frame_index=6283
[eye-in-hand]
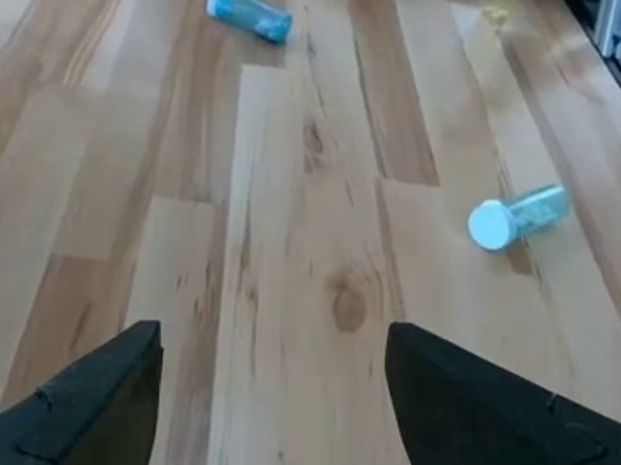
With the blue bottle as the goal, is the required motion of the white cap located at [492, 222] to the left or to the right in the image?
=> left
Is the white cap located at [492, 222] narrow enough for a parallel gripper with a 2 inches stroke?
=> yes
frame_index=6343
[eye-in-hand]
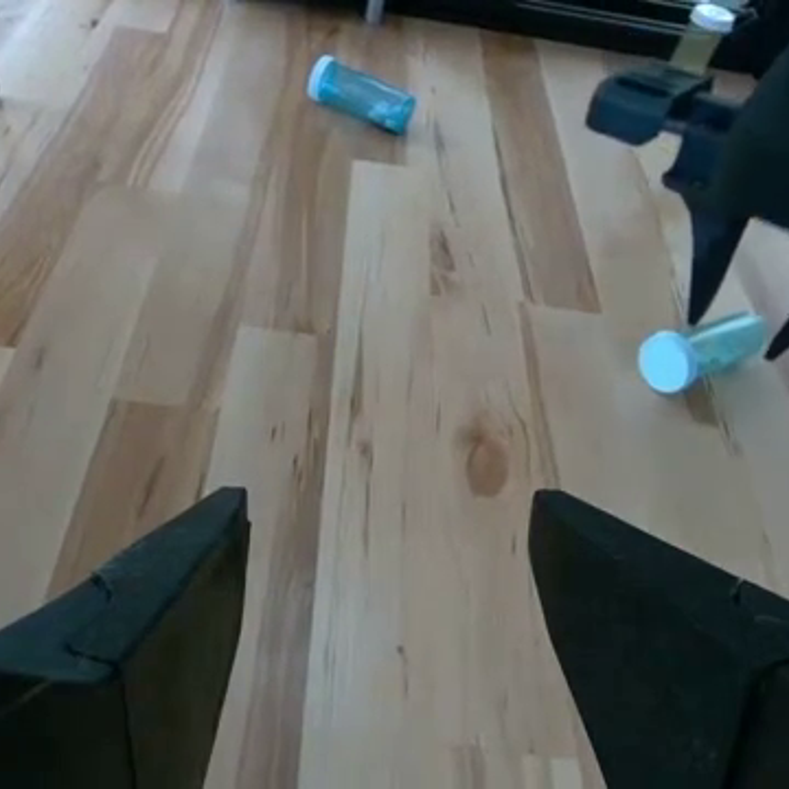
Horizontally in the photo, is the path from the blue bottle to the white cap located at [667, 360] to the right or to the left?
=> right
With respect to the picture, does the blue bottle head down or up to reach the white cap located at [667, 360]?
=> down
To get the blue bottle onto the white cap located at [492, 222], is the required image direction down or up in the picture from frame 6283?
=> down
